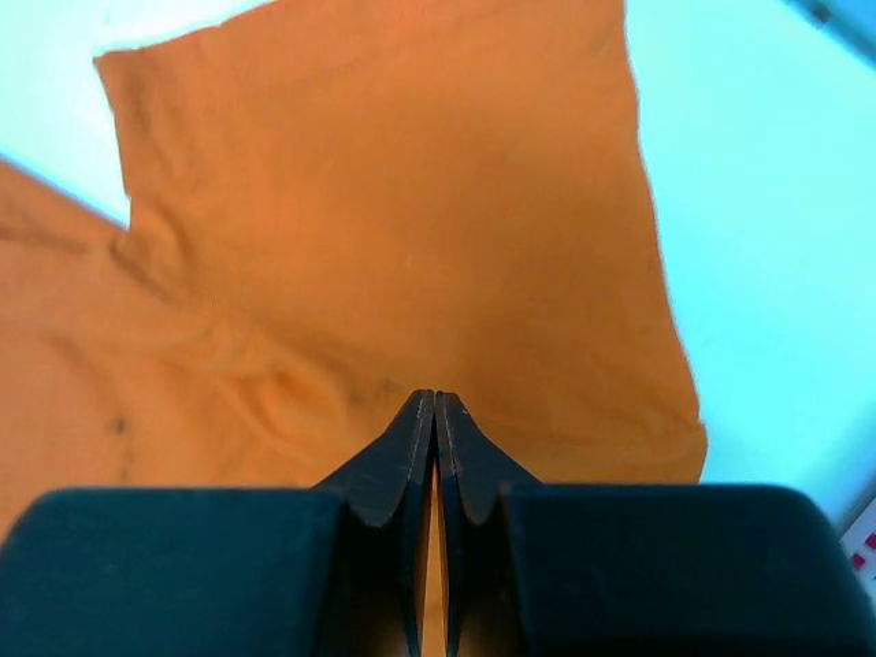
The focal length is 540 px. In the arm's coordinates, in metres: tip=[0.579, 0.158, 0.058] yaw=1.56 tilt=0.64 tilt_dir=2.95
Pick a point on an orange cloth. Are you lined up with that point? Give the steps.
Orange cloth: pixel (390, 199)
Spot straight below the gripper: (419, 359)
Gap right in the image ≈ -0.008 m
Gap up in the image ≈ 0.055 m
Image right, in the arm's axes = (cos(yaw), sin(yaw)) = (cos(1.56), sin(1.56)) = (0.011, 1.000)
Image up, in the arm's axes = (-sin(yaw), cos(yaw)) = (-1.000, 0.011)
Move = gap right × image right + gap up × image up = -0.008 × (0.011, 1.000) + 0.055 × (-1.000, 0.011) = (-0.055, -0.007) m
Target = tip + move = (0.579, 0.158) + (-0.055, -0.007) = (0.524, 0.151) m
Distance to move = √((-0.055)² + (-0.007)²) = 0.055 m
Lined up (within 0.02 m)? 0.055 ≥ 0.02, so no
